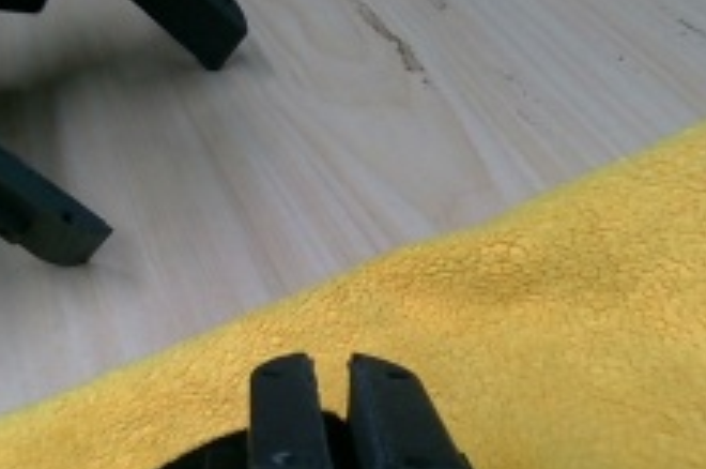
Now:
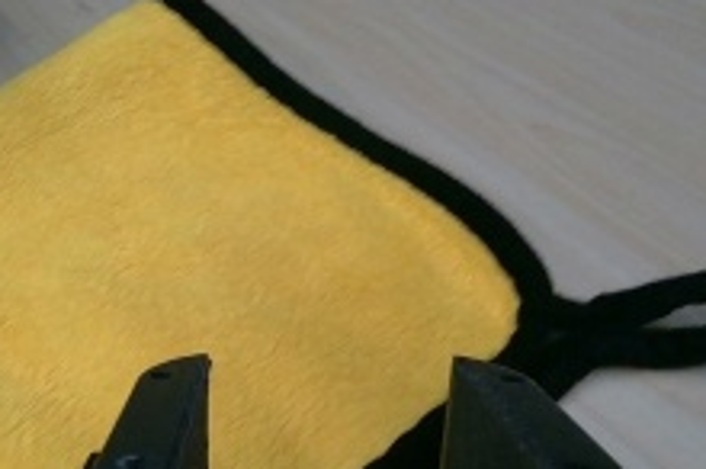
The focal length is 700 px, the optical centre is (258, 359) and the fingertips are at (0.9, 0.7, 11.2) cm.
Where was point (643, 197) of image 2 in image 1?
out of view
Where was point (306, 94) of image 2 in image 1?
out of view
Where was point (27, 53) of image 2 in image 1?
[623, 80]
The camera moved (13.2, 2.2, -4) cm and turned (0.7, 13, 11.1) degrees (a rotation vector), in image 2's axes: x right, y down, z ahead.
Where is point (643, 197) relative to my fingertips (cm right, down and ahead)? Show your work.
Match in image 1: out of view, so can't triangulate
Estimated depth ≈ 20.0 cm
Right of the camera = (x − centre x) × depth ÷ focal length = (643 − 258) × 20.0 ÷ 700 = 11.0 cm
Down from the camera = (y − centre y) × depth ÷ focal length = (197 − 359) × 20.0 ÷ 700 = -4.6 cm
From the fingertips = (right, down, depth) − fingertips = (11.0, -4.6, 20.0) − (0.9, 0.7, 11.2) = (10.1, -5.3, 8.8) cm
Between the fingers? no
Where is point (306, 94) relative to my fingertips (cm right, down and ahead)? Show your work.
Match in image 1: out of view, so can't triangulate
Estimated depth ≈ 22.4 cm
Right of the camera = (x − centre x) × depth ÷ focal length = (306 − 258) × 22.4 ÷ 700 = 1.5 cm
Down from the camera = (y − centre y) × depth ÷ focal length = (94 − 359) × 22.4 ÷ 700 = -8.5 cm
From the fingertips = (right, down, depth) − fingertips = (1.5, -8.5, 22.4) − (0.9, 0.7, 11.2) = (0.6, -9.2, 11.2) cm
Between the fingers? no
